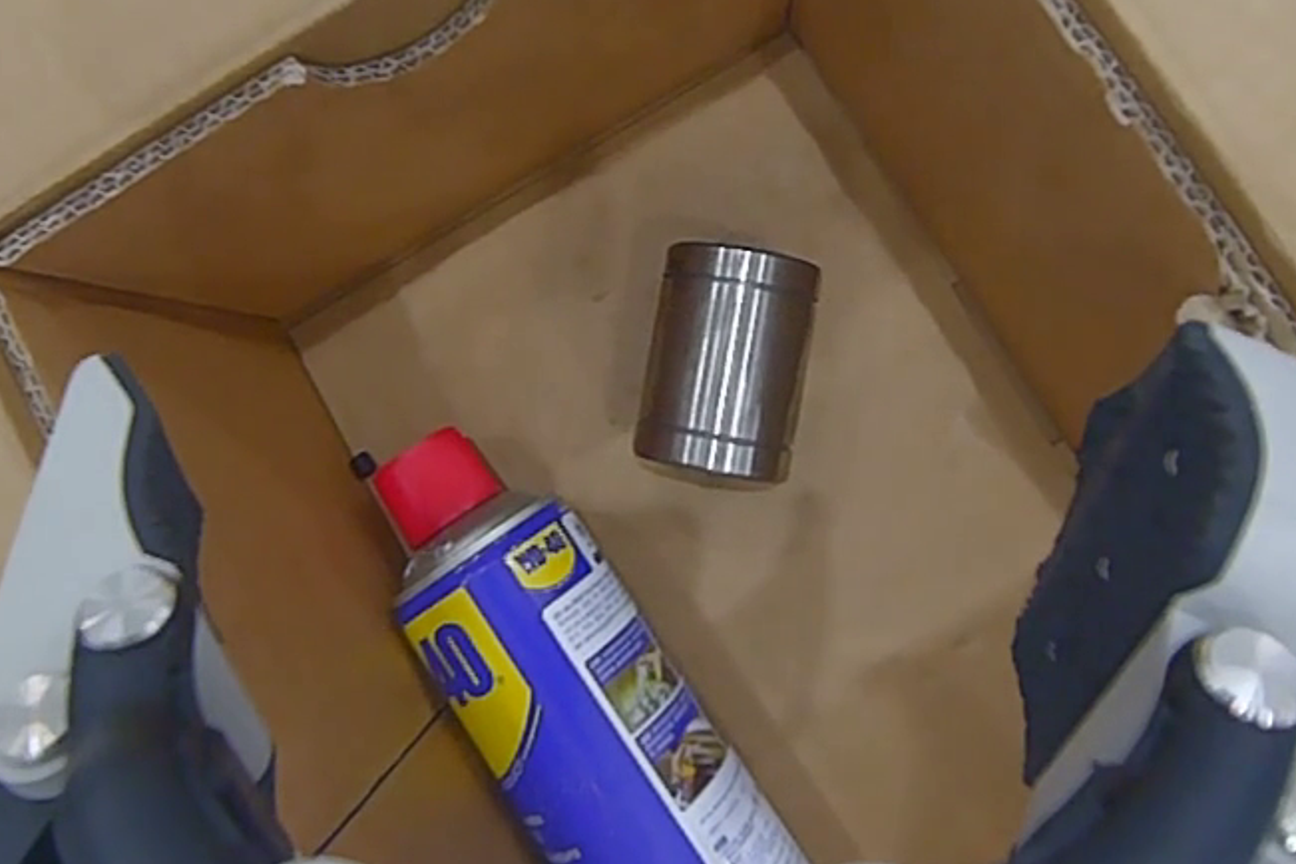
the metal cylinder actual length (inches)	2.9
Distance (the spray can at (590, 713), the metal cylinder at (727, 365)) (inches)	4.2
the metal cylinder width (inches)	1.9
depth of the spray can (inches)	10.6
the metal cylinder range from camera (inches)	11.4
